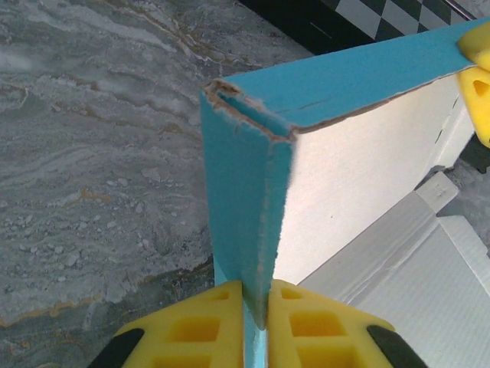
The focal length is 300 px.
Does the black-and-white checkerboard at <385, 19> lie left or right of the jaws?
right

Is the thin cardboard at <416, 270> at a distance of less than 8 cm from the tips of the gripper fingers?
no

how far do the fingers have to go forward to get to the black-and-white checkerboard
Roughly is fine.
24 cm

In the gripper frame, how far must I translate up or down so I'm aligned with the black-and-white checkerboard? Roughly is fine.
9 cm up

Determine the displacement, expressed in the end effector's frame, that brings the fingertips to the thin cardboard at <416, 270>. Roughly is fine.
12 cm right; 8 cm down; 10 cm forward

